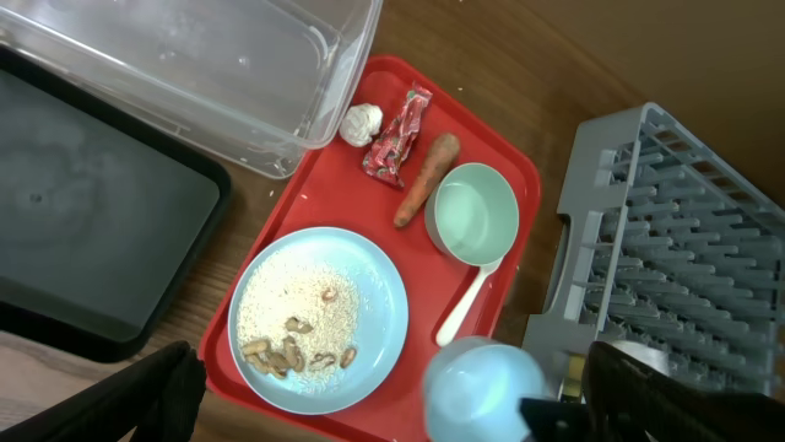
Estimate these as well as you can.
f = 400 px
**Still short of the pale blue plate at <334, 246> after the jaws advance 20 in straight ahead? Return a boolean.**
False

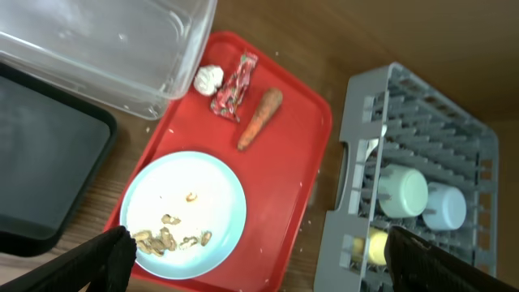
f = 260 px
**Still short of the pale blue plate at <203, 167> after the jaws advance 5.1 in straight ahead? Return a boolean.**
True

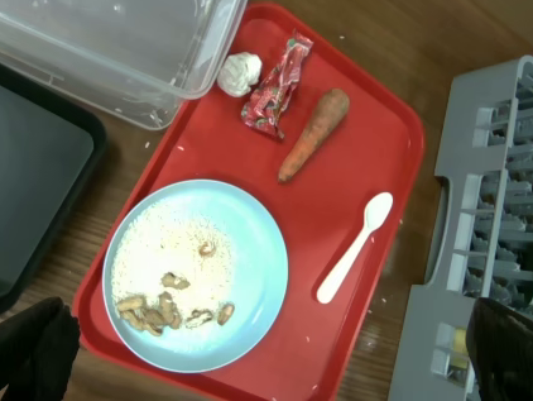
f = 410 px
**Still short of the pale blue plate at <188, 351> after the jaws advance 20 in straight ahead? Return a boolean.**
False

